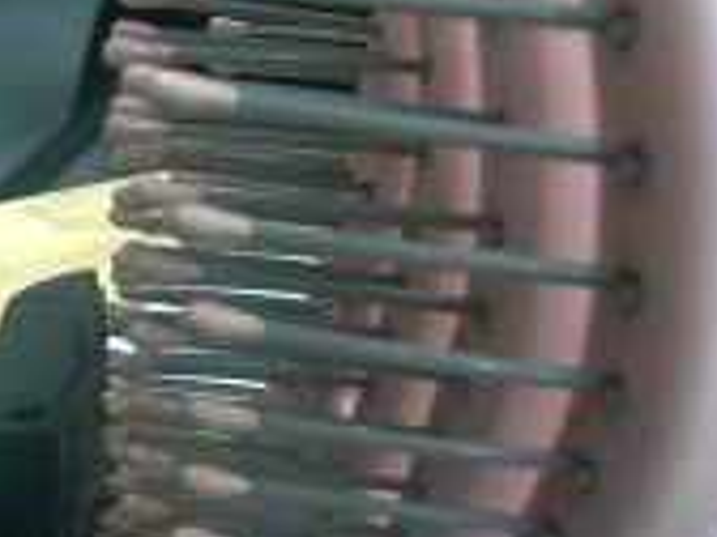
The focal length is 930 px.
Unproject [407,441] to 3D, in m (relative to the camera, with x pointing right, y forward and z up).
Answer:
(0.003, 0.066, -0.012)

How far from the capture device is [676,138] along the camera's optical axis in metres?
0.055

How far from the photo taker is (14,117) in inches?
63.94

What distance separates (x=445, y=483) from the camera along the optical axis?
0.221ft

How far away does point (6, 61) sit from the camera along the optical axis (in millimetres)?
1771

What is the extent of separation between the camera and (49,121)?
5.476 feet

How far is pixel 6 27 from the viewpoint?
1.888 m

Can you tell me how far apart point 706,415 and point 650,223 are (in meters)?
0.012

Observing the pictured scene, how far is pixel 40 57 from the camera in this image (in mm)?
1843

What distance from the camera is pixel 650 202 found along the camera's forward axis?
0.057 metres

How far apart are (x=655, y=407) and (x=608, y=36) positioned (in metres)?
0.022

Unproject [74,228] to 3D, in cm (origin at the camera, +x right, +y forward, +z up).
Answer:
(-13.0, 41.1, 1.9)

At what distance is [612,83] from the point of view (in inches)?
2.20

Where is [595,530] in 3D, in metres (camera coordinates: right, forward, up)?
(0.015, 0.063, -0.017)

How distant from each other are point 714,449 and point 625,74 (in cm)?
2.3
